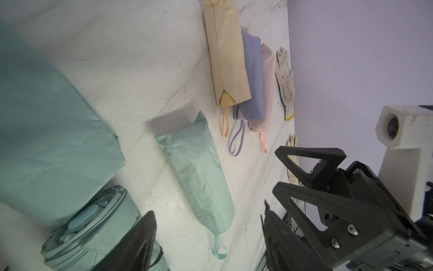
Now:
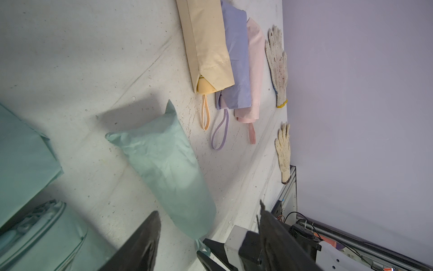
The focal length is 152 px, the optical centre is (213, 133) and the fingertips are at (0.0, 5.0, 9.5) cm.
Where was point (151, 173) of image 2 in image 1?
[186, 170]
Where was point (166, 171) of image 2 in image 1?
[199, 168]
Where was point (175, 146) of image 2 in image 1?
[206, 147]
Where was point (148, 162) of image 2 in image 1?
[186, 159]
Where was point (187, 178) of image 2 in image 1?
[214, 177]
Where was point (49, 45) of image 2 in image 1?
[121, 68]
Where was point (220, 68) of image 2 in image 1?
[240, 84]
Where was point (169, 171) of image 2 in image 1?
[201, 169]
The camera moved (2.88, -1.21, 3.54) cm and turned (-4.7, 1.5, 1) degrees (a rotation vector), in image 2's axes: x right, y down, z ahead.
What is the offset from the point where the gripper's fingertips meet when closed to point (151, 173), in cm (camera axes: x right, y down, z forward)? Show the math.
In image 1: (186, 170)
Lens distortion: small
Corrected for the turn = (186, 170) rotated by (4.7, -1.5, -1) degrees = (183, 158)
Disparity in x = 183 − 151 = 32 px
Pixels from centre = 183 − 213 = -30 px
Depth = (focal length × move right − pixels from centre × move ahead) / disparity = (152 × 2.88 − (-30) × 3.54) / 32 = (437.76 − (-106.2)) / 32 = 543.96 / 32 = 17.0 cm
Right of the camera ≈ -6.9 cm
Down from the camera ≈ 4.2 cm
From the fingertips = (right, down, depth) − fingertips = (-6.9, 4.2, 17.0) − (0.0, 5.0, 9.5) = (-6.9, -0.8, 7.5) cm
Is that point where the fingertips would close? no
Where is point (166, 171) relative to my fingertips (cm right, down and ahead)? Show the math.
In image 1: (199, 168)
Lens distortion: small
Corrected for the turn = (199, 168) rotated by (4.7, -1.5, -1) degrees = (196, 155)
Disparity in x = 196 − 166 = 30 px
Pixels from centre = 196 − 213 = -17 px
Depth = (focal length × move right − pixels from centre × move ahead) / disparity = (152 × 2.88 − (-17) × 3.54) / 30 = (437.76 − (-60.18)) / 30 = 497.94 / 30 = 16.6 cm
Right of the camera ≈ -5.1 cm
Down from the camera ≈ 3.9 cm
From the fingertips = (right, down, depth) − fingertips = (-5.1, 3.9, 16.6) − (0.0, 5.0, 9.5) = (-5.1, -1.1, 7.1) cm
Is that point where the fingertips would close? no
